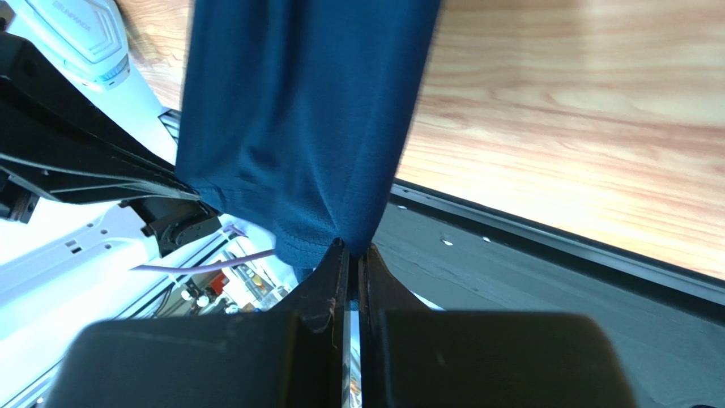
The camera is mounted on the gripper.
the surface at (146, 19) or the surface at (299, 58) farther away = the surface at (146, 19)
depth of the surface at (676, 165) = 13.0 cm
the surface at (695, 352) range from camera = 17.4 cm
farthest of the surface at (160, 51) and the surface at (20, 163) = the surface at (160, 51)
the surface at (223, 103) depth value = 19.8 cm
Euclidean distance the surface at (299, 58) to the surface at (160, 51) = 36.9 cm
